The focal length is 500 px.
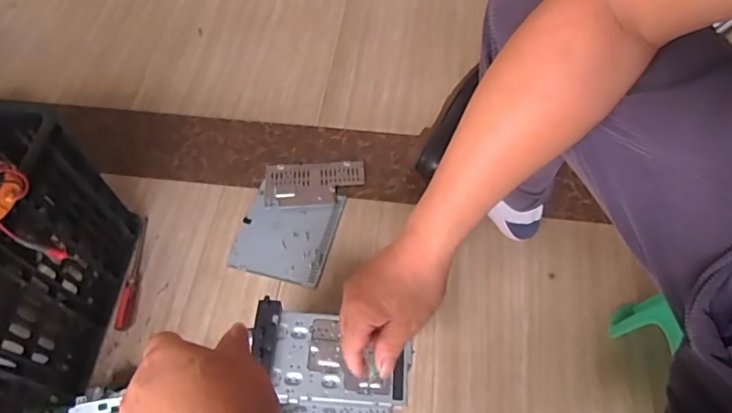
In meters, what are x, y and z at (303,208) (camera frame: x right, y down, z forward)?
(-0.109, 0.004, 0.874)

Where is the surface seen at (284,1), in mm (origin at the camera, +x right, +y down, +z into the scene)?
(-190, -478, 1177)

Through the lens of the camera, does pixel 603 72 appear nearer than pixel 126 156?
Yes

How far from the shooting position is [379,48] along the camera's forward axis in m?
1.09

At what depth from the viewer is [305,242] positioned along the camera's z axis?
0.85 m

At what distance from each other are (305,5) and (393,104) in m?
0.37

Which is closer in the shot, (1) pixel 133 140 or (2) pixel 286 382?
(2) pixel 286 382

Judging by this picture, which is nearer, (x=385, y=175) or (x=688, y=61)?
(x=688, y=61)

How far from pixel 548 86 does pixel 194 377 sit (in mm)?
297

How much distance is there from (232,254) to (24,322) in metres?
0.30

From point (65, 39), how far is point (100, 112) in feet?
0.74

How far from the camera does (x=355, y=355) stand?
43.8 cm

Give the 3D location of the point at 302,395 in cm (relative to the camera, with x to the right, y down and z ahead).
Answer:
(-6.9, 20.4, 54.4)

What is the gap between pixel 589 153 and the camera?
464 mm

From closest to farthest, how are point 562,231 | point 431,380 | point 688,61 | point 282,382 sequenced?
point 688,61 → point 282,382 → point 431,380 → point 562,231

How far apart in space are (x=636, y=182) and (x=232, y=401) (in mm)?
387

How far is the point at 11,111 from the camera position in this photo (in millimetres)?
642

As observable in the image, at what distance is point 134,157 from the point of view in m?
0.95

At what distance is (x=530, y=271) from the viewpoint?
2.662 feet

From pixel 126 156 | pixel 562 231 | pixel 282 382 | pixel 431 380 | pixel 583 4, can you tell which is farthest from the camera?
pixel 126 156

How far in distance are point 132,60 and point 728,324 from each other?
1106mm

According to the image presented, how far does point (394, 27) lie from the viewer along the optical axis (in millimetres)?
1126

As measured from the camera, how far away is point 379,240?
2.796ft
